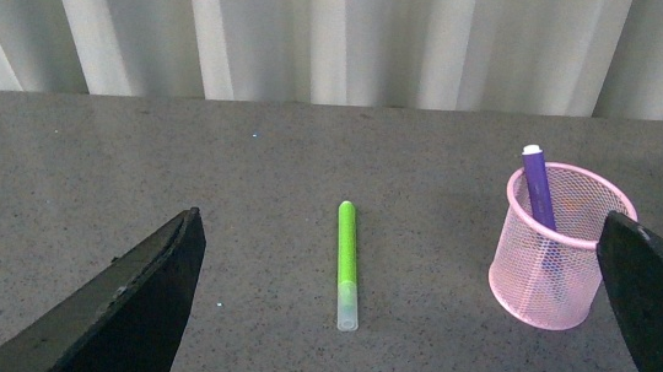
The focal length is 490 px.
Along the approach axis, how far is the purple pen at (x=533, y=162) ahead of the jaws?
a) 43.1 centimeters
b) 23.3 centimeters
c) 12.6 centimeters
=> b
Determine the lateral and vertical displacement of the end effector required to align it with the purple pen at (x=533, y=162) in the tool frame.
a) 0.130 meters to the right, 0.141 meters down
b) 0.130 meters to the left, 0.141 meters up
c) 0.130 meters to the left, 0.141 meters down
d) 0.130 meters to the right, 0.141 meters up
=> a
